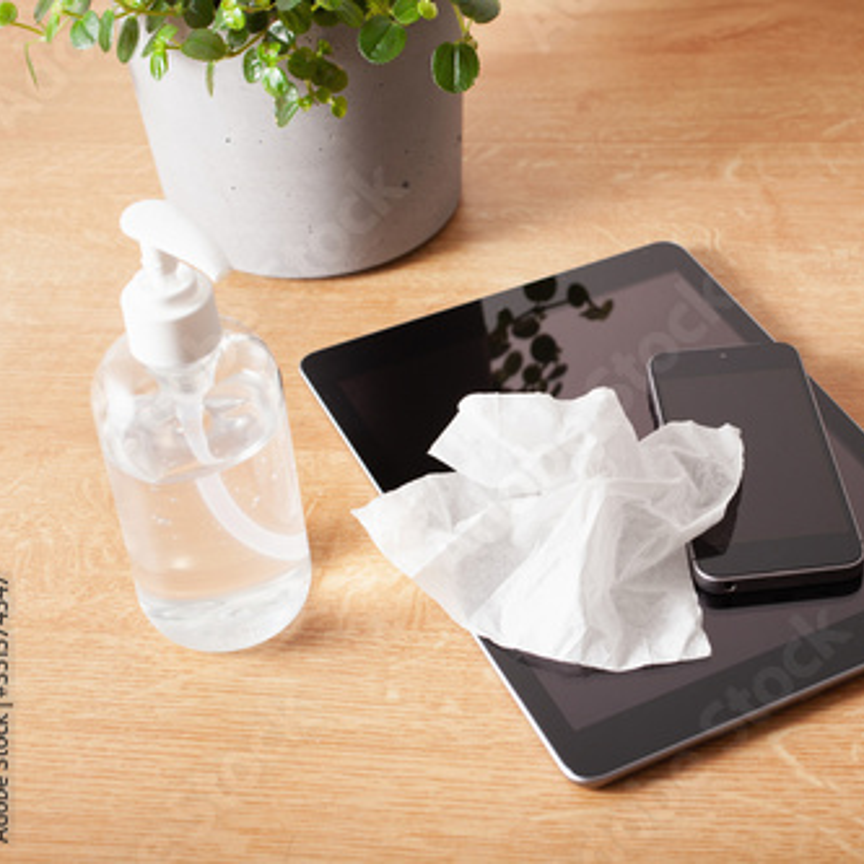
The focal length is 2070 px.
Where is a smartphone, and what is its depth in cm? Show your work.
Pixel: (777, 470)
Edges: (720, 348), (808, 585)
Span in the image = √((808 − 720)² + (585 − 348)²) = 253 px
Real span ≈ 9.6 cm
Distance from the camera = focal length × real span ÷ span in the image = 2070 × 9.6 ÷ 253 = 78.5 cm
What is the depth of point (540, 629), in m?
0.738
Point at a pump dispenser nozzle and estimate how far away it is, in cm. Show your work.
Pixel: (172, 286)
Edges: (164, 201), (177, 367)
Span in the image = √((177 − 164)² + (367 − 201)²) = 167 px
Real span ≈ 5.5 cm
Distance from the camera = focal length × real span ÷ span in the image = 2070 × 5.5 ÷ 167 = 68.2 cm
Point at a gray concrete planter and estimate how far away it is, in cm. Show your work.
Pixel: (310, 159)
Edges: (154, 159), (457, 159)
Span in the image = 457 − 154 = 303 px
Real span ≈ 12.8 cm
Distance from the camera = focal length × real span ÷ span in the image = 2070 × 12.8 ÷ 303 = 87.4 cm
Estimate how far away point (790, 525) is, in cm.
77.2
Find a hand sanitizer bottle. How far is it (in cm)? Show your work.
Pixel: (201, 450)
Edges: (154, 201), (237, 647)
Span in the image = √((237 − 154)² + (647 − 201)²) = 454 px
Real span ≈ 16.1 cm
Distance from the camera = focal length × real span ÷ span in the image = 2070 × 16.1 ÷ 454 = 73.4 cm
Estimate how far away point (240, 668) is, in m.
0.751
